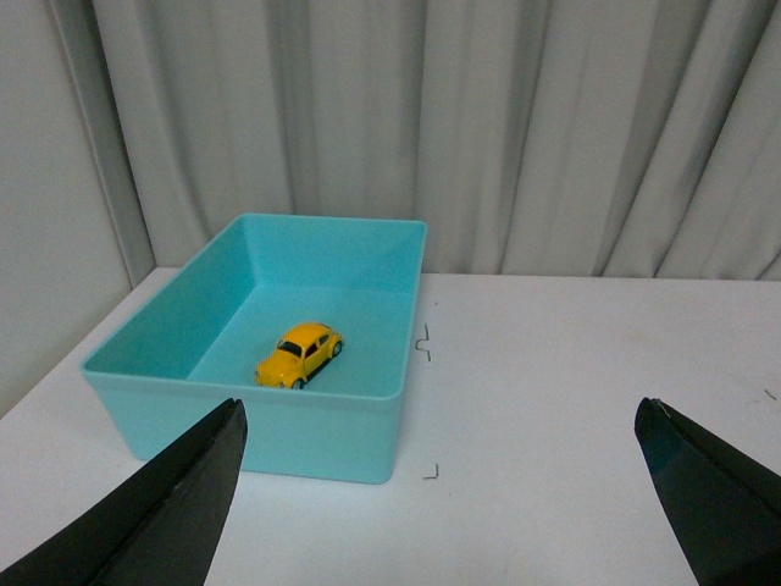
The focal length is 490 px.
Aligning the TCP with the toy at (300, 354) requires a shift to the left.
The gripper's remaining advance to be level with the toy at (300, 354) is 0.287 m.
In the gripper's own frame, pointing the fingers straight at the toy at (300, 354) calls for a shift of 0.090 m left and 0.199 m down.
